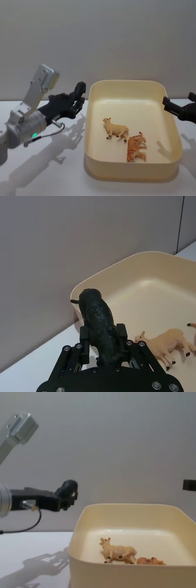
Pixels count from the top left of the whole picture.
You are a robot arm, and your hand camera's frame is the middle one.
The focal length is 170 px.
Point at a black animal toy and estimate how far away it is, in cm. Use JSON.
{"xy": [97, 318], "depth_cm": 16.6}
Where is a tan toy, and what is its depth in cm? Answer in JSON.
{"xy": [169, 341], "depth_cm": 26.5}
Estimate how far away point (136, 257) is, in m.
0.402
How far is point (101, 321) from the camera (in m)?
0.165
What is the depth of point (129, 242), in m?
0.387
